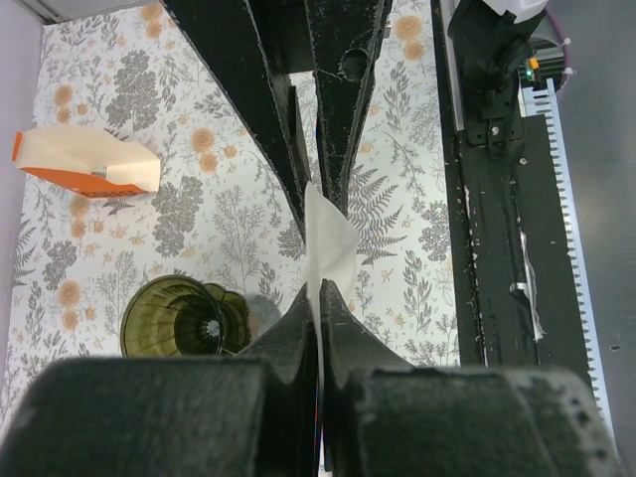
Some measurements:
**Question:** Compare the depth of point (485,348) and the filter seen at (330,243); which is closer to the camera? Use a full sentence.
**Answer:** From the camera's viewpoint, the closer of point (485,348) and the filter seen at (330,243) is the filter seen at (330,243).

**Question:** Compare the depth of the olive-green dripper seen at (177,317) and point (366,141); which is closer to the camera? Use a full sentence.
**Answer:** From the camera's viewpoint, the closer of the olive-green dripper seen at (177,317) and point (366,141) is the olive-green dripper seen at (177,317).

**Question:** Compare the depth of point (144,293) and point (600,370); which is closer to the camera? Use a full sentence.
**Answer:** From the camera's viewpoint, the closer of point (144,293) and point (600,370) is point (144,293).

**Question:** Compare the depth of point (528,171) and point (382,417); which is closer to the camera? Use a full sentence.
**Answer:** From the camera's viewpoint, the closer of point (528,171) and point (382,417) is point (382,417).

